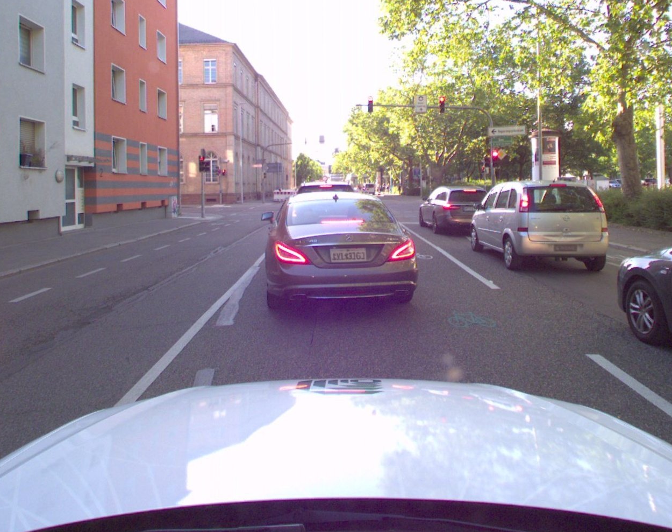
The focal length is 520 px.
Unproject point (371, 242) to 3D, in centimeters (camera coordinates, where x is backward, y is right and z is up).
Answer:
(-592, 40, 28)

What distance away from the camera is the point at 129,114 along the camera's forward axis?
2051 centimetres

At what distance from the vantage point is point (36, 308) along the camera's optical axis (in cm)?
711

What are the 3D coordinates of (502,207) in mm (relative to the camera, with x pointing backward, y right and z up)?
(-10075, 3205, 1144)

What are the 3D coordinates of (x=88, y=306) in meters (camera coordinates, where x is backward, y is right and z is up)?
(-7.24, -3.38, -0.50)

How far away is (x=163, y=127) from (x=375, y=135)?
164 ft

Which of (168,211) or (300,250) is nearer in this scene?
(300,250)

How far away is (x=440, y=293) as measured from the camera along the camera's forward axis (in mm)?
7365

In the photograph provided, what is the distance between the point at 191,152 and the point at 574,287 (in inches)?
1593

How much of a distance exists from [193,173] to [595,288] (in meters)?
40.4

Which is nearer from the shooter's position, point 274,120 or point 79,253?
point 79,253

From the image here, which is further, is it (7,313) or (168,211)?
(168,211)

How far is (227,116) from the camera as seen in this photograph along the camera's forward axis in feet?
141

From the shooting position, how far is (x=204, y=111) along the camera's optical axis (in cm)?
4319

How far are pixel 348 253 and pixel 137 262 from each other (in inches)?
270

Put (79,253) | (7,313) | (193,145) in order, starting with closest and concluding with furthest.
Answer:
(7,313)
(79,253)
(193,145)

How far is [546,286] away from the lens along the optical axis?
786 cm

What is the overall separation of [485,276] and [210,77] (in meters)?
39.8

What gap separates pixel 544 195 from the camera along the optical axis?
9035 millimetres

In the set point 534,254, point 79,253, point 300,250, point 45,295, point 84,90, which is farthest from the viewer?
point 84,90

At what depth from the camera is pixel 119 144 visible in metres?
20.3

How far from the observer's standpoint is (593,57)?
51.3ft

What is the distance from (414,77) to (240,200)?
2225cm
